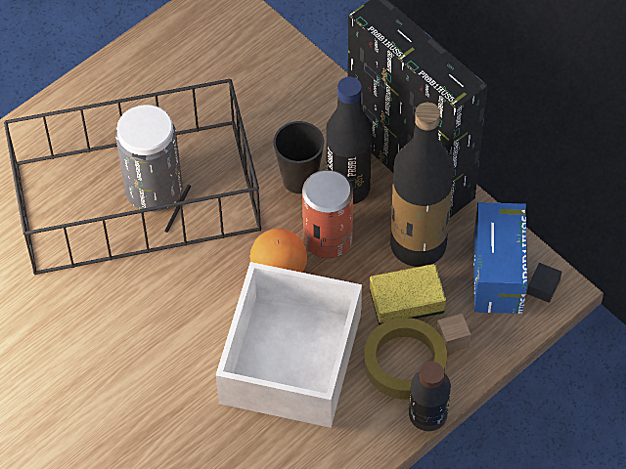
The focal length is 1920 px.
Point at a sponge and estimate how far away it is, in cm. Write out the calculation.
Position in the image: (407, 293)
Edges: (373, 301), (442, 287)
Apparent size = √((442 - 373)² + (301 - 287)²) = 70 px
True size ≈ 9.2 cm
Depth = focal length × true size / apparent size = 1920 × 9.2 / 70 = 252.3 cm
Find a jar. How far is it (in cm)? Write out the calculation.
Position in the image: (149, 157)
Edges: (119, 160), (177, 151)
Apparent size = √((177 - 119)² + (160 - 151)²) = 59 px
True size ≈ 7.7 cm
Depth = focal length × true size / apparent size = 1920 × 7.7 / 59 = 250.6 cm
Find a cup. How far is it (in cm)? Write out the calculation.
Position in the image: (297, 153)
Edges: (298, 121), (298, 192)
Apparent size = 192 - 121 = 71 px
True size ≈ 10.0 cm
Depth = focal length × true size / apparent size = 1920 × 10.0 / 71 = 270.4 cm
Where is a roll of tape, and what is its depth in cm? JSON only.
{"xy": [393, 332], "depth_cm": 248.5}
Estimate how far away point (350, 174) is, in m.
2.55
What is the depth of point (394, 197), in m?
2.46
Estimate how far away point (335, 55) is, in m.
3.66
